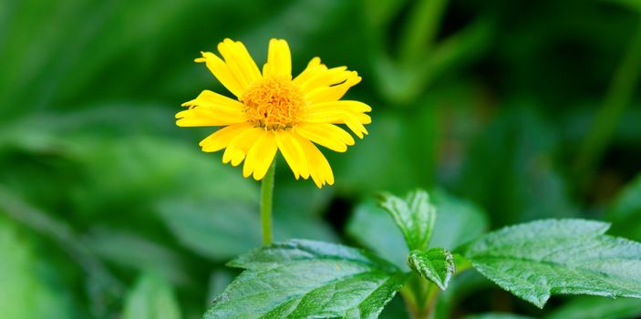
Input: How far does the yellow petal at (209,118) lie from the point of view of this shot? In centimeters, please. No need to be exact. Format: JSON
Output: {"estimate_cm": 14}
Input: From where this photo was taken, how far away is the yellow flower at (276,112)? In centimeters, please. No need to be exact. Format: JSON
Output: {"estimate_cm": 15}
